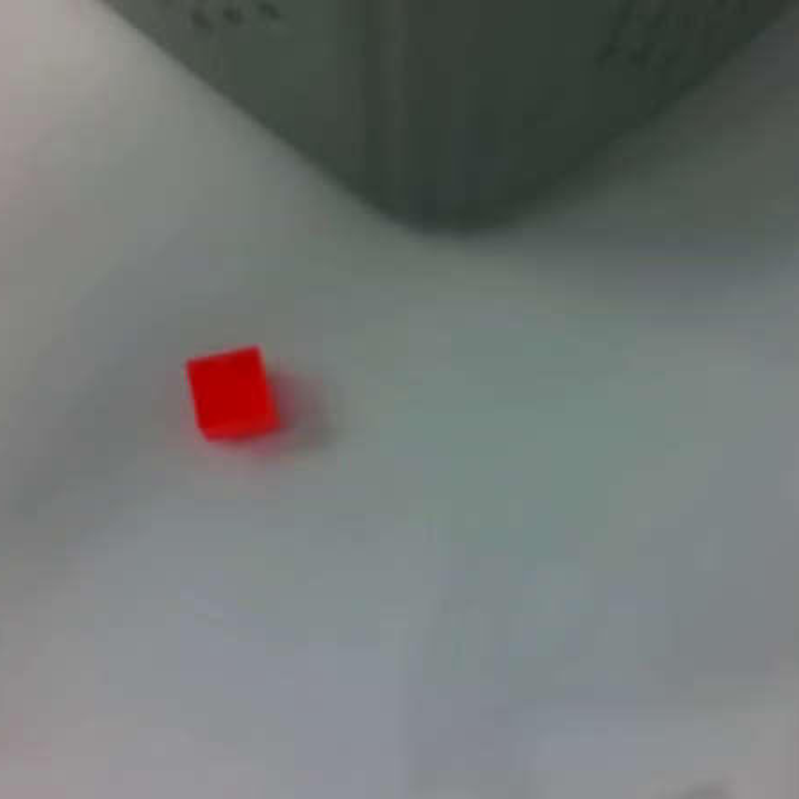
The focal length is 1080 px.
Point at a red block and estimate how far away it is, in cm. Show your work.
Position in the image: (232, 395)
Edge pixels: (226, 351), (243, 441)
Span in pixels = √((243 − 226)² + (441 − 351)²) = 92 px
True span ≈ 1.9 cm
Depth = focal length × true span ÷ span in pixels = 1080 × 1.9 ÷ 92 = 22.3 cm
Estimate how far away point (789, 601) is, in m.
0.223
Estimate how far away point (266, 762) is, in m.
0.213
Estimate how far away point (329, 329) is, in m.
0.240
